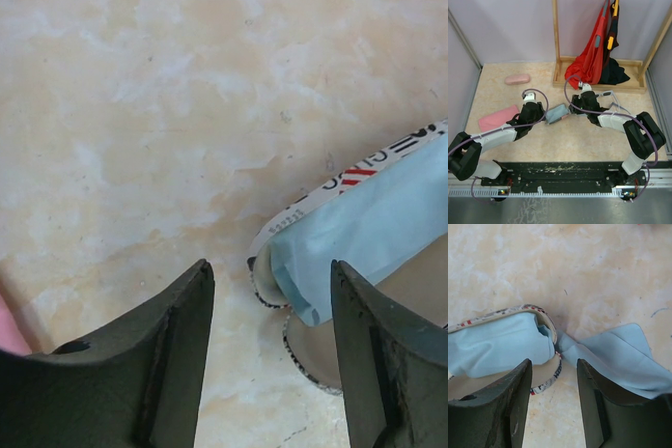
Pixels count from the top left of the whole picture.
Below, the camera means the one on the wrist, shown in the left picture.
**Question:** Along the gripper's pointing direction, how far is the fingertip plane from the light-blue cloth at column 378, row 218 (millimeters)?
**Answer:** 68mm

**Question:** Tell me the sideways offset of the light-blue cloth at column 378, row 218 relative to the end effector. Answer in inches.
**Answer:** right by 2.4in

